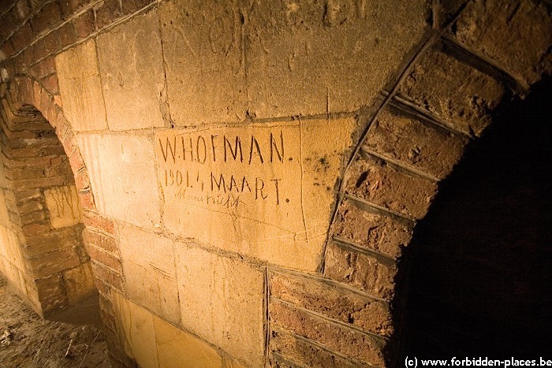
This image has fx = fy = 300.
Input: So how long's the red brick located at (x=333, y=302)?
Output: 21 cm
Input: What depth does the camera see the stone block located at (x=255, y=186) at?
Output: 52 cm
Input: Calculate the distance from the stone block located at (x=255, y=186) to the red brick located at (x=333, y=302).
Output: 23 cm
